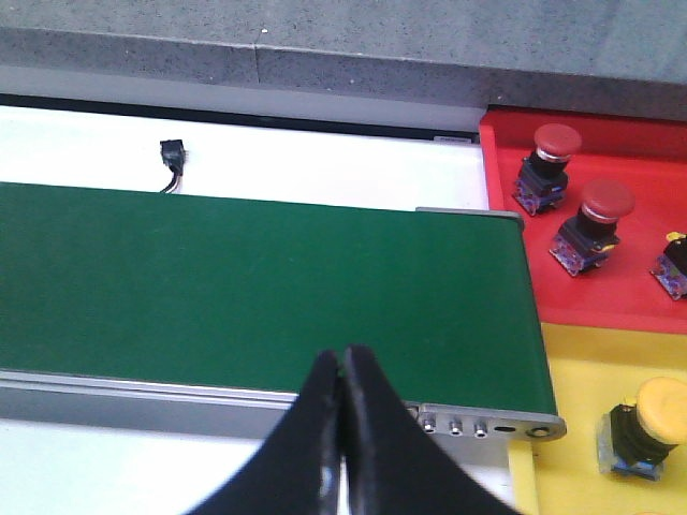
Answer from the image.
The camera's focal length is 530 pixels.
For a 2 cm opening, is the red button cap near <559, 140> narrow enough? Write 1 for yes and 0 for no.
0
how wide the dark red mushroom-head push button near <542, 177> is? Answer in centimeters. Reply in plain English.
The width of the dark red mushroom-head push button near <542, 177> is 3.8 cm.
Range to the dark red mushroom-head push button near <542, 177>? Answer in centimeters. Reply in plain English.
The dark red mushroom-head push button near <542, 177> is at a depth of 45.3 cm.
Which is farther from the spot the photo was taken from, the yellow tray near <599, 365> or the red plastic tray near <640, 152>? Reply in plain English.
Ranking the yellow tray near <599, 365> and the red plastic tray near <640, 152> by depth, the farther comes out as the red plastic tray.
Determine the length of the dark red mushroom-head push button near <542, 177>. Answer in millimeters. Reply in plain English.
The maximum extent of the dark red mushroom-head push button near <542, 177> is roughly 81 mm.
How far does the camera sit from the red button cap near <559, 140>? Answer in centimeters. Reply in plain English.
The camera is separated from the red button cap near <559, 140> by 43.0 cm.
